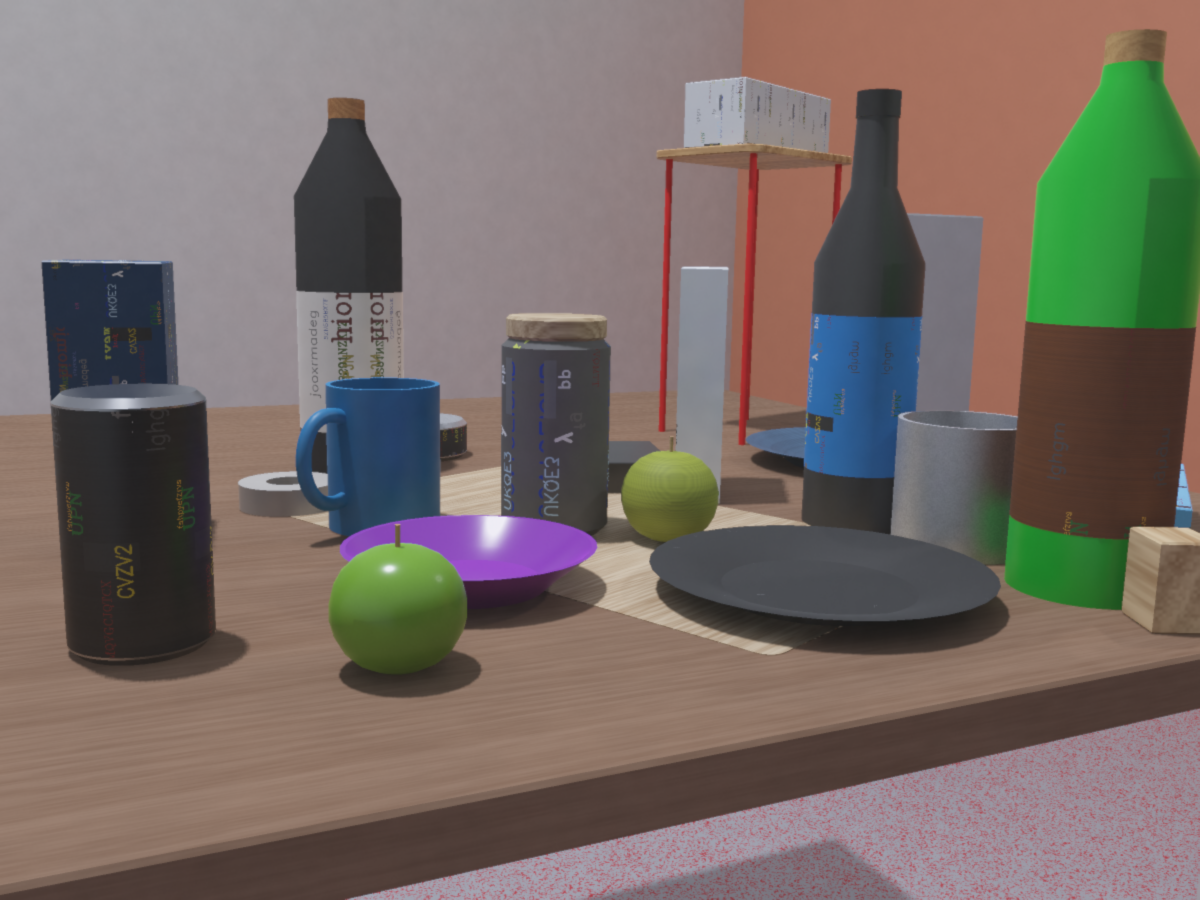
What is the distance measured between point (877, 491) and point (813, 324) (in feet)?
0.41

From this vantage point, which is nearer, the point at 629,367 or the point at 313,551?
the point at 313,551

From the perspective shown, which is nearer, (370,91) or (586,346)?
(586,346)

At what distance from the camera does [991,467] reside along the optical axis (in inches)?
26.93

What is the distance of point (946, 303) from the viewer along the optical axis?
2496 mm

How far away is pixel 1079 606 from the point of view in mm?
613

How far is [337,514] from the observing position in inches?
29.12

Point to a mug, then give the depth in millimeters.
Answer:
(375, 452), 722 millimeters

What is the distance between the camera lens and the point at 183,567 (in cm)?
50.4

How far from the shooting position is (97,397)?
483 mm

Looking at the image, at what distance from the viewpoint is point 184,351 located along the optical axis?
3.45 meters

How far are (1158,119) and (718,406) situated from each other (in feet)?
1.18

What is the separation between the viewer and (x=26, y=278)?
313.1cm

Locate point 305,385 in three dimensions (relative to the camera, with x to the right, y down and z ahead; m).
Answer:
(-0.245, -0.054, 0.919)

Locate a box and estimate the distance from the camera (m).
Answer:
(754, 115), 1.093 m

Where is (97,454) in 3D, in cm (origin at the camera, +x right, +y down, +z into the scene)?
(-21.9, 0.2, 48.0)

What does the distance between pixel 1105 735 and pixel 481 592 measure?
8.386 ft

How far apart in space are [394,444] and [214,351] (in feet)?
9.89

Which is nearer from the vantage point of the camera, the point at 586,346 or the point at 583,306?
the point at 586,346
